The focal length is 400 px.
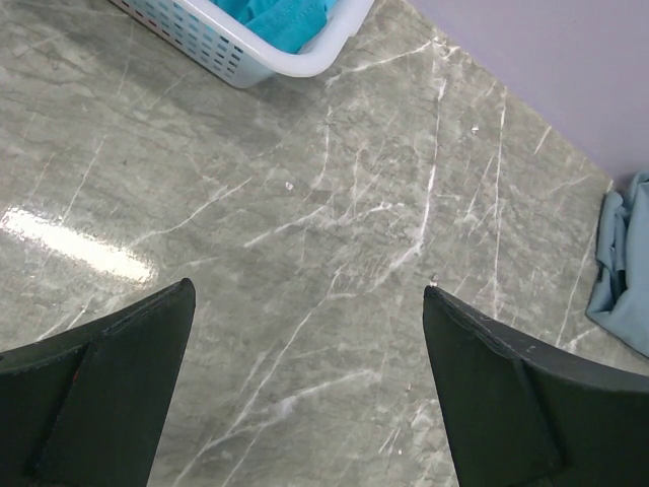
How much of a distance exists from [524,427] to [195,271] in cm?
26.0

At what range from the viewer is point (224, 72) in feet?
0.999

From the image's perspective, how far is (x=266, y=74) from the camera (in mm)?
285

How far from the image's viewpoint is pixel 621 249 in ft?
1.776

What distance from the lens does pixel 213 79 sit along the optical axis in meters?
0.325

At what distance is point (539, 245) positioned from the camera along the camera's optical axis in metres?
0.486

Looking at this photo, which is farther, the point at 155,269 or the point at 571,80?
the point at 571,80

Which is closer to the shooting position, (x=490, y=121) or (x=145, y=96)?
(x=145, y=96)

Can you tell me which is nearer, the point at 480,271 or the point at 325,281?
the point at 325,281

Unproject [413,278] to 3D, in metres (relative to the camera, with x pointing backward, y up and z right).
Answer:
(-0.388, -0.032, 0.088)

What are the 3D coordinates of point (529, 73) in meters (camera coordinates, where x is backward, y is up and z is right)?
(-0.479, 0.210, 0.252)

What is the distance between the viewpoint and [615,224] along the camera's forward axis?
0.552m

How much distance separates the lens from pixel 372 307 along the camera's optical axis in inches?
14.27

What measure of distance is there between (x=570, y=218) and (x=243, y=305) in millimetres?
455

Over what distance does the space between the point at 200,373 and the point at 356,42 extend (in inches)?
13.50

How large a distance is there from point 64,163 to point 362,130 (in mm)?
252

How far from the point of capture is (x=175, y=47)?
31.4 centimetres
